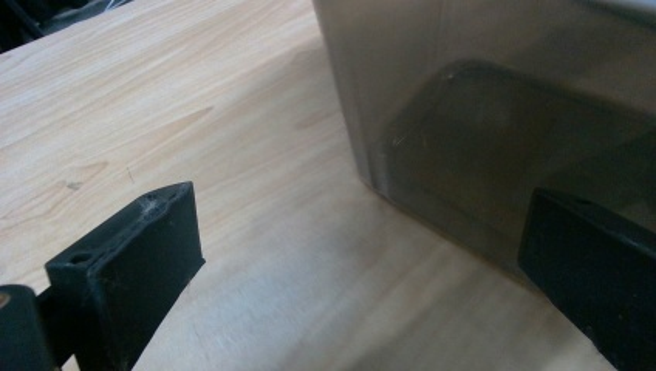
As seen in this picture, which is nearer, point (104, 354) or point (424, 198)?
point (104, 354)

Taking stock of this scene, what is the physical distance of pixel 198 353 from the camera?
0.457ft

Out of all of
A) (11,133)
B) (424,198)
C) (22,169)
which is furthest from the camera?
(11,133)

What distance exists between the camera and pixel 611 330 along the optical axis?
69 mm

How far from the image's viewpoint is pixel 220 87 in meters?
0.235

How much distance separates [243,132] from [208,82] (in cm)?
6.2

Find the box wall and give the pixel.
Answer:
(478,116)

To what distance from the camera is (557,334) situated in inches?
5.00

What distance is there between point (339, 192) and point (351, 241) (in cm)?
2.9

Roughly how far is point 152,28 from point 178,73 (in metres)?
0.078

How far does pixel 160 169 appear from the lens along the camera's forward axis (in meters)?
0.200

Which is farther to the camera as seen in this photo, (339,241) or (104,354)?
(339,241)

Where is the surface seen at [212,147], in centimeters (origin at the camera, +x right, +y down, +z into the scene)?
(-7.0, -2.3, 20.4)

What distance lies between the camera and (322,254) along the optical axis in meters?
0.157

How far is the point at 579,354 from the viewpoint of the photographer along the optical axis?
0.122m

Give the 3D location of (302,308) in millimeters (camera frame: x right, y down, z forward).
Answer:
(-11, 53, 144)

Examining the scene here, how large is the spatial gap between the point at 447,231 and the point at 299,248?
70mm

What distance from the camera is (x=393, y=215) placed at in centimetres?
16.3
